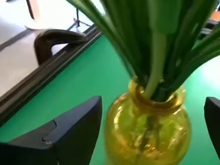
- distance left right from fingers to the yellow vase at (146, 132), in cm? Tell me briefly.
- From here, 0.5cm left.
